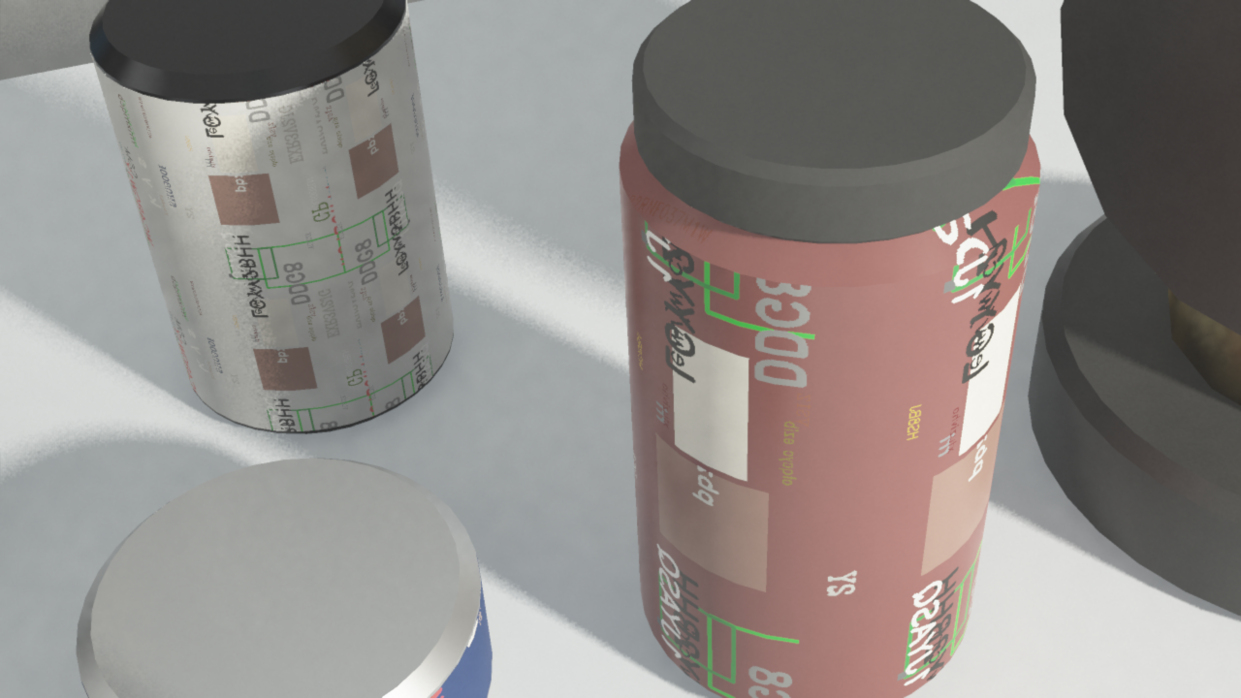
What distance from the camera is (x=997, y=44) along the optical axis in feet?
0.914

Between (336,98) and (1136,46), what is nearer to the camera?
(1136,46)

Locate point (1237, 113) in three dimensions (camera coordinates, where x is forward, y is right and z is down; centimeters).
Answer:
(30.8, 11.9, -4.5)

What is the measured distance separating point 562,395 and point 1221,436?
6.54 inches

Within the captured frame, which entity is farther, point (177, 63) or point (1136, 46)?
point (177, 63)

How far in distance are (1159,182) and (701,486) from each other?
0.117 meters

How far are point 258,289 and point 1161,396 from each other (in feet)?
0.702

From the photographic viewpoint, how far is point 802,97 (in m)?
0.268

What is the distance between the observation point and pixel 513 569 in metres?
0.383

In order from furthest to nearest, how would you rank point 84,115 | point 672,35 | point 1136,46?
1. point 84,115
2. point 1136,46
3. point 672,35

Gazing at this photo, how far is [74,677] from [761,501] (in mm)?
171

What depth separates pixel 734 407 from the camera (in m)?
0.286

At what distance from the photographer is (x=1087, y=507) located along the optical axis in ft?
1.248

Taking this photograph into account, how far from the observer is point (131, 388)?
1.436 ft

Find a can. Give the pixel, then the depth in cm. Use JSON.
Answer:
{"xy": [283, 200], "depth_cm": 36.7}

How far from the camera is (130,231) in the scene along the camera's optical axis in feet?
1.615

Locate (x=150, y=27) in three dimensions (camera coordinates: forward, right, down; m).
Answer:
(0.365, -0.107, -0.074)

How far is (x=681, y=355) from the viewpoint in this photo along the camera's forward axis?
28.8cm
